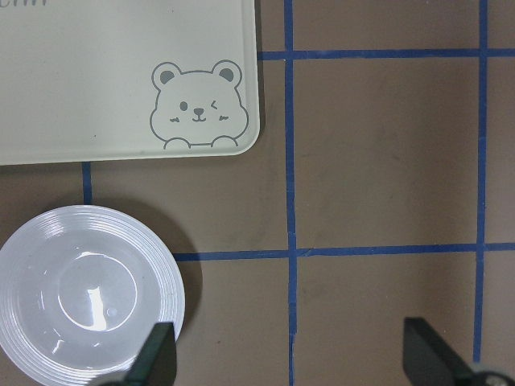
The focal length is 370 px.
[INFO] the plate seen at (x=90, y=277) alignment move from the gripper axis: Left 0.216 m, down 0.076 m.
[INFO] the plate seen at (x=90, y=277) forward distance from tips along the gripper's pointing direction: 0.283 m.
